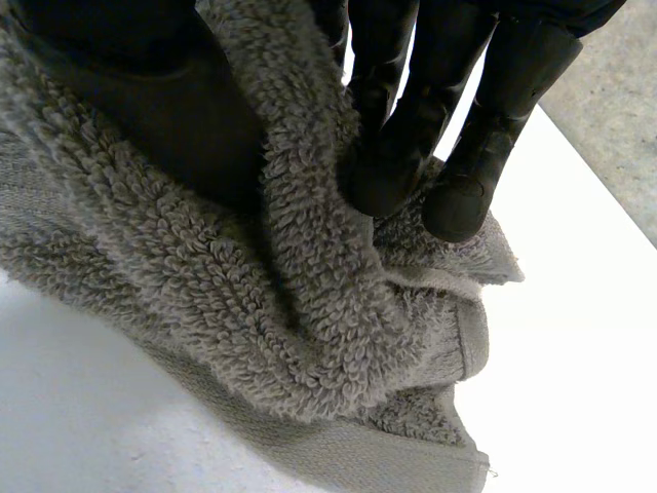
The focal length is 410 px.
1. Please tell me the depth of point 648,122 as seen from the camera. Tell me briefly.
The depth of point 648,122 is 0.492m.
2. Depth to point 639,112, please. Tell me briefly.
Point 639,112 sits 0.496m from the camera.
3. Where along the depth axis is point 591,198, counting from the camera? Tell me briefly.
The camera sees point 591,198 at a depth of 0.484m.
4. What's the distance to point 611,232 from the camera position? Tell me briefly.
In this image, the depth of point 611,232 is roughly 0.461m.
